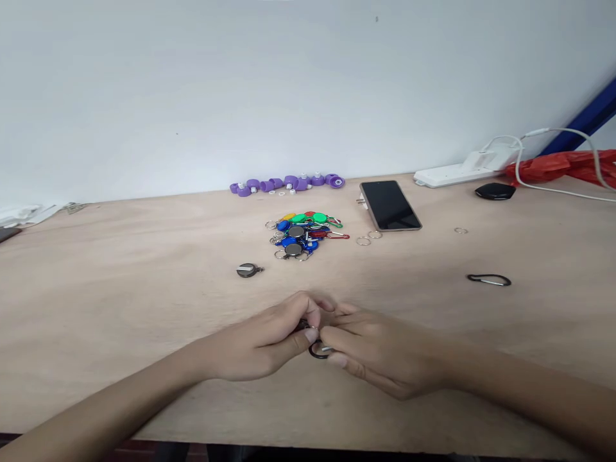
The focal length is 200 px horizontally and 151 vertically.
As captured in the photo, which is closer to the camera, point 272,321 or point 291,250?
point 272,321

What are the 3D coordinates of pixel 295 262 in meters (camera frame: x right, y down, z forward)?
(-0.024, 0.072, 0.344)

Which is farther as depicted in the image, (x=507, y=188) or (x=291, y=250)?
(x=507, y=188)

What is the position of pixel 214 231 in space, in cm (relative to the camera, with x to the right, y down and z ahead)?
(-20.7, 0.2, 41.4)

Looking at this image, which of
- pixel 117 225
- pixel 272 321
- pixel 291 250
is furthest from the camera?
pixel 117 225

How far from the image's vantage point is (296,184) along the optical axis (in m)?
0.532

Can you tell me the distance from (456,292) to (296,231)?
0.824 ft

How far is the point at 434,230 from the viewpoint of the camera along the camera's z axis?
40.3cm

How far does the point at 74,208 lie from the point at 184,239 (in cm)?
53.6

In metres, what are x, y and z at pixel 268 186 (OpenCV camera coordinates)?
(-0.111, -0.165, 0.542)

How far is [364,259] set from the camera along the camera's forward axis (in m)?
0.351

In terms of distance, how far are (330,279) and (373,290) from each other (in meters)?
0.062

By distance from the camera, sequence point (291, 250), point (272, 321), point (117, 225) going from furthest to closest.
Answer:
point (117, 225) > point (291, 250) > point (272, 321)

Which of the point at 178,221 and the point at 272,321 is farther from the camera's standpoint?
the point at 178,221

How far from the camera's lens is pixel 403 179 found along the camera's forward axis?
1.943 feet

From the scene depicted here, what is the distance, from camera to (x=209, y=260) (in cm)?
34.8

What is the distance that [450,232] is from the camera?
0.402m

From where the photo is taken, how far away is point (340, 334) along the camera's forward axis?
7.70 inches

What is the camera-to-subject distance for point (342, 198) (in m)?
0.512

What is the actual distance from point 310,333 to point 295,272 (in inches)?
5.31

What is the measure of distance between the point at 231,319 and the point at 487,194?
59.1 cm

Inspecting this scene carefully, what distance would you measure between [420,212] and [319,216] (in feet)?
0.667

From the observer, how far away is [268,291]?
0.299m
